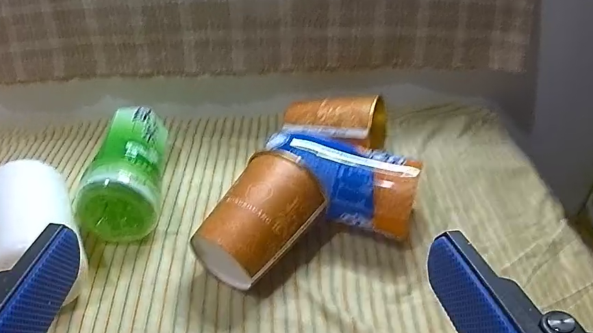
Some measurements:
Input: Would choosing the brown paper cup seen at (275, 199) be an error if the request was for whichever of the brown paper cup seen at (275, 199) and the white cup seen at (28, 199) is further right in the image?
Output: no
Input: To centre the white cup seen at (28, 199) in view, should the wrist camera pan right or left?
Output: left
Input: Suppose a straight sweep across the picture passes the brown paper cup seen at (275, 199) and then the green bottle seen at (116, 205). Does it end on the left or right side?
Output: left
